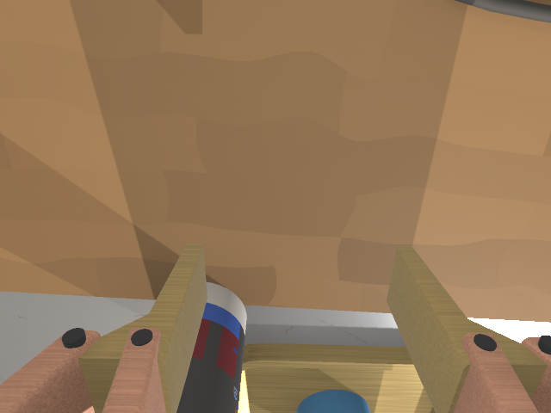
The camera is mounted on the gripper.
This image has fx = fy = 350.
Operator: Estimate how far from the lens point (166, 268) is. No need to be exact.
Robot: About 18 cm
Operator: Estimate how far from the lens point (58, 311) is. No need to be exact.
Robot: About 20 cm
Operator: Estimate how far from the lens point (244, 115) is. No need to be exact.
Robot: About 15 cm
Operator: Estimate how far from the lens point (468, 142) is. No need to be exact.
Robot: About 15 cm
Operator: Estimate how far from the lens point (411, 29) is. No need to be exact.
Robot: About 13 cm
